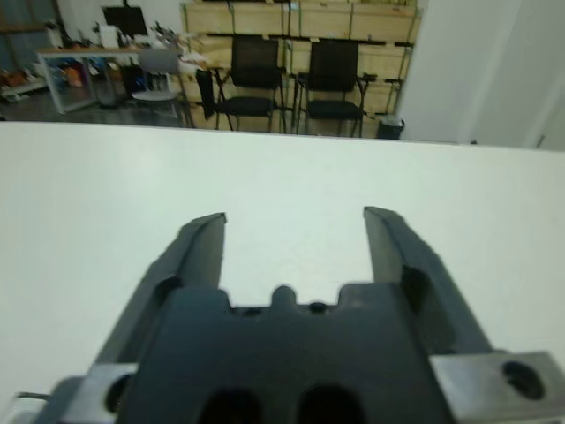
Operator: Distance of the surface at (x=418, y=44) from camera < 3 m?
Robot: Yes
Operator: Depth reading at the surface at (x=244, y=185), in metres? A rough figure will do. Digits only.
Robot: 0.38
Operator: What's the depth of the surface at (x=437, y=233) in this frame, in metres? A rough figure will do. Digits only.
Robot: 0.30
